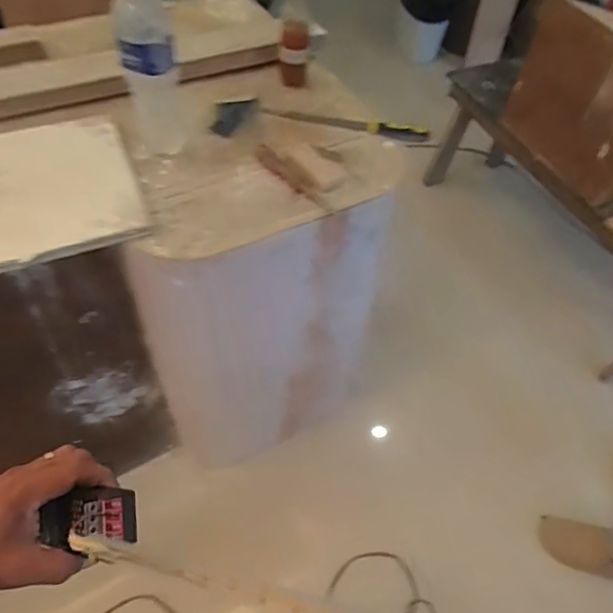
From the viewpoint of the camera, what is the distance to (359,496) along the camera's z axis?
1412mm

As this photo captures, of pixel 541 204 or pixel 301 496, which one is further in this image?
pixel 541 204

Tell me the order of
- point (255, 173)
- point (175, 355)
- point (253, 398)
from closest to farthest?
point (255, 173) → point (175, 355) → point (253, 398)

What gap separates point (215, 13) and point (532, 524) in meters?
1.49

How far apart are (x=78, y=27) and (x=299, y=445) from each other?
1.15 m

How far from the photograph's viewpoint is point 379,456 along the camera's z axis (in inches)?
56.89

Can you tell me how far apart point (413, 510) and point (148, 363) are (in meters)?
0.82

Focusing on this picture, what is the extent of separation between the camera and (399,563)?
1.33 metres

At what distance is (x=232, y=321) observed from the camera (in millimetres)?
1072

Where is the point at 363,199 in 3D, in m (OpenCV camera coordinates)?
(0.093, -0.174, 0.830)

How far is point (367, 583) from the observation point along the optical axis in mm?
1304

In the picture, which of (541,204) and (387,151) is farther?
(541,204)

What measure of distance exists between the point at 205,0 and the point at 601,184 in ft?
3.87

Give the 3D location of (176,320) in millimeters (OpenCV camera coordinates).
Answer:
(-263, 28, 1037)

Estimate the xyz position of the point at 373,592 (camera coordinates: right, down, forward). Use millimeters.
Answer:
(169, 719, 1289)

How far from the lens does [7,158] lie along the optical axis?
80.4 cm

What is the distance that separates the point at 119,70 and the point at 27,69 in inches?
7.15

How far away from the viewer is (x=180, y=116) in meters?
0.91

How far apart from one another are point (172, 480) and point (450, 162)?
1739 millimetres

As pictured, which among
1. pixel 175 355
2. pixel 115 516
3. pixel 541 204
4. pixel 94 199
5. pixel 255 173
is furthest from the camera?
pixel 541 204

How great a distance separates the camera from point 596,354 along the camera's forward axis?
64.77 inches

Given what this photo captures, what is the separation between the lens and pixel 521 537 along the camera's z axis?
53.47 inches
